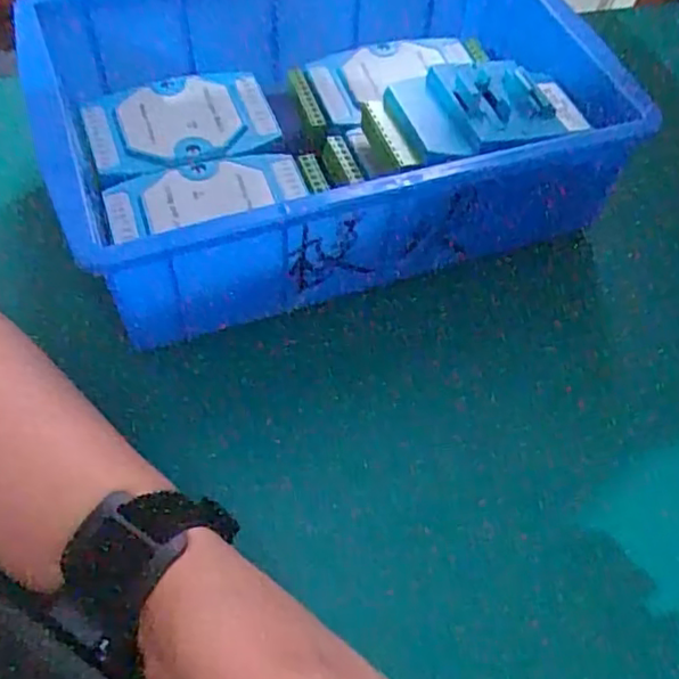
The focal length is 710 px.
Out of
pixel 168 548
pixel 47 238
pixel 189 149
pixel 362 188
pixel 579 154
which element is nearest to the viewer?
pixel 168 548

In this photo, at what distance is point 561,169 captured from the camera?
13.80 inches

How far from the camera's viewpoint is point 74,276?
0.503 m

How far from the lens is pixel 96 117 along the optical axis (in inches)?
15.95

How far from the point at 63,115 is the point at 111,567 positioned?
10.60 inches

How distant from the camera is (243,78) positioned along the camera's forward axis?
42.6cm

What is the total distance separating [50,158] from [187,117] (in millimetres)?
95

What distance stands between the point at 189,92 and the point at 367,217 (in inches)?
5.86

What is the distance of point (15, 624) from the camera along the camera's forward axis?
0.263 metres

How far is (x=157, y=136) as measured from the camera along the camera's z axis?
0.400 m

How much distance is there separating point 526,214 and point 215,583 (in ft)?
0.794

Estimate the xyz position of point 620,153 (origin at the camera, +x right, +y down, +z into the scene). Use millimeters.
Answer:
(142, -94, 363)

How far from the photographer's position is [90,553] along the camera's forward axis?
25.3 centimetres

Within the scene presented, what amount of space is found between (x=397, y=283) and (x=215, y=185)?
108mm

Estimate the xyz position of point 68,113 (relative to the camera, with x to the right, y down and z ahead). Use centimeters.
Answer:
(-15.1, -12.6, 40.5)

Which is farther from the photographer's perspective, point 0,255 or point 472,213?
point 0,255

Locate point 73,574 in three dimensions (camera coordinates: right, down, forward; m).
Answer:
(-0.096, 0.084, 0.254)

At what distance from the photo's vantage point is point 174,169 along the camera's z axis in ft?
1.251

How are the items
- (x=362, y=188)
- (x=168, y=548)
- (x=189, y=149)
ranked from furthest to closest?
1. (x=189, y=149)
2. (x=362, y=188)
3. (x=168, y=548)

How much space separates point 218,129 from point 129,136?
0.162 ft

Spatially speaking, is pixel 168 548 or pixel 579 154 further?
pixel 579 154

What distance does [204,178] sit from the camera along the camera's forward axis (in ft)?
1.234

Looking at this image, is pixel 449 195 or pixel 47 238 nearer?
pixel 449 195
